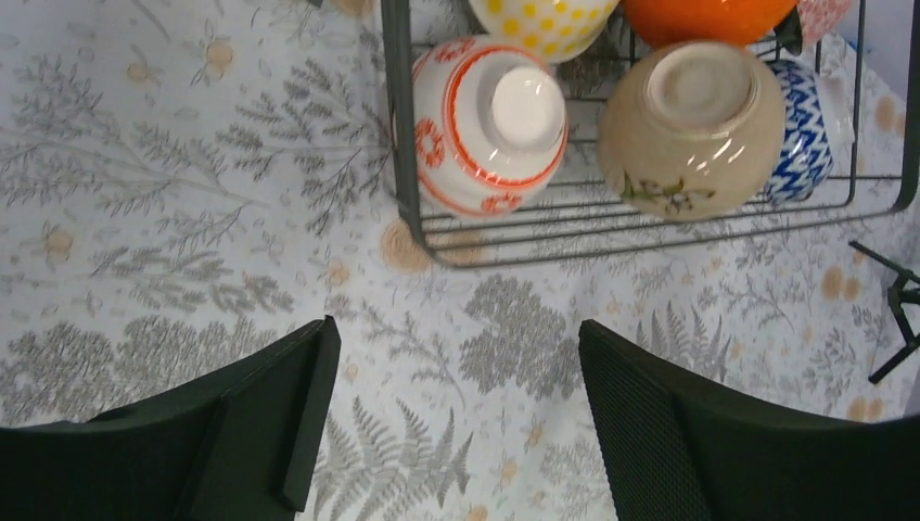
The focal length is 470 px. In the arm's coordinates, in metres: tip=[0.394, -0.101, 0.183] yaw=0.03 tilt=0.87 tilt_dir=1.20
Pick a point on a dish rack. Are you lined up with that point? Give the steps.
Dish rack: at (579, 227)
Going straight down, the gripper lands at: (348, 271)
Offset right in the image ≈ 0.183 m
Offset up in the image ≈ 0.030 m
Image right, in the arm's axes = (cos(yaw), sin(yaw)) = (cos(0.03), sin(0.03)) = (1.000, 0.030)
Image up, in the arm's axes = (-sin(yaw), cos(yaw)) = (-0.030, 1.000)
Move = offset right · image right + offset up · image up = 0.183 · (1.000, 0.030) + 0.030 · (-0.030, 1.000) = (0.182, 0.035) m
New position = tip + move = (0.394, -0.101) + (0.182, 0.035) = (0.576, -0.066) m
Distance to move = √(0.182² + 0.035²) = 0.185 m
Lined up (within 0.02 m)? 0.185 ≥ 0.02, so no
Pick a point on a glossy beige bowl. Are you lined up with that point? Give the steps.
Glossy beige bowl: at (691, 132)
Going straight down, the gripper lands at: (348, 271)
Offset right in the image ≈ 0.168 m
Offset up in the image ≈ 0.083 m
Image right, in the arm's axes = (cos(yaw), sin(yaw)) = (cos(0.03), sin(0.03)) = (1.000, 0.030)
Image up, in the arm's axes = (-sin(yaw), cos(yaw)) = (-0.030, 1.000)
Move = offset right · image right + offset up · image up = 0.168 · (1.000, 0.030) + 0.083 · (-0.030, 1.000) = (0.166, 0.088) m
New position = tip + move = (0.394, -0.101) + (0.166, 0.088) = (0.560, -0.013) m
Distance to move = √(0.166² + 0.088²) = 0.188 m
Lined up (within 0.02 m)? 0.188 ≥ 0.02, so no
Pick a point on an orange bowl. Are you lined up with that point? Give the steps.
Orange bowl: at (736, 22)
Going straight down, the gripper lands at: (348, 271)
Offset right in the image ≈ 0.215 m
Offset up in the image ≈ 0.156 m
Image right, in the arm's axes = (cos(yaw), sin(yaw)) = (cos(0.03), sin(0.03)) = (1.000, 0.030)
Image up, in the arm's axes = (-sin(yaw), cos(yaw)) = (-0.030, 1.000)
Move = offset right · image right + offset up · image up = 0.215 · (1.000, 0.030) + 0.156 · (-0.030, 1.000) = (0.210, 0.162) m
New position = tip + move = (0.394, -0.101) + (0.210, 0.162) = (0.604, 0.061) m
Distance to move = √(0.210² + 0.162²) = 0.265 m
Lined up (within 0.02 m)? 0.265 ≥ 0.02, so no
